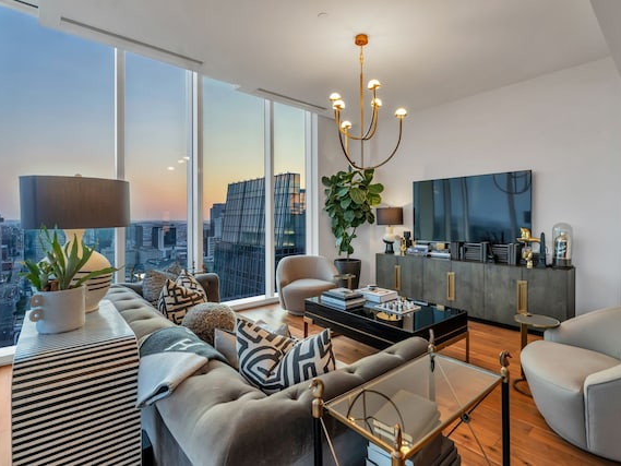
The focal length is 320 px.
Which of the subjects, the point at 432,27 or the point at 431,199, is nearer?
the point at 432,27

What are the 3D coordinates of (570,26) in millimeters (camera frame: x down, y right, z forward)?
(-1758, 2216, 2624)

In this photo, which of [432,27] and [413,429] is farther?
[432,27]

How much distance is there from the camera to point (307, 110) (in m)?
4.91

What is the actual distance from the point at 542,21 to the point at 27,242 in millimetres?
4921

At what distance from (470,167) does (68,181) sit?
425cm

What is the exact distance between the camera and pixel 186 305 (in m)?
2.07

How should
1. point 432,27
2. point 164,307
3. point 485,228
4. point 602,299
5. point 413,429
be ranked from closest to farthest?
1. point 413,429
2. point 164,307
3. point 432,27
4. point 602,299
5. point 485,228

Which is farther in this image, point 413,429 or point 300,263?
point 300,263

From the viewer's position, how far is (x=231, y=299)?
180 inches

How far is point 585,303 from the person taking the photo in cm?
330

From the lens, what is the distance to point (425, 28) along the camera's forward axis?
2697 mm

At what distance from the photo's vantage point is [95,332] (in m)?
1.35

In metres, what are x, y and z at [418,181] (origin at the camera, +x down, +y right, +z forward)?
(-0.77, 1.62, 4.71)

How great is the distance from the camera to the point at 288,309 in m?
4.04

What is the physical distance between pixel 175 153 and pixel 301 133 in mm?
2076

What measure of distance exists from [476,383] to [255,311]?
3.49 metres

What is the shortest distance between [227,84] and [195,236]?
82.3 inches

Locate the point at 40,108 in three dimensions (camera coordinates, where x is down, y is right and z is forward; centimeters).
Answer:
(-119, -256, 319)

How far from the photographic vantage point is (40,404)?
1169 millimetres

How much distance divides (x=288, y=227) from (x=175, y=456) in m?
4.10

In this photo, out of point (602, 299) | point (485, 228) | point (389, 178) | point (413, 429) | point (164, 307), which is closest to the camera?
point (413, 429)

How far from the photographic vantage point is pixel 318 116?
526cm
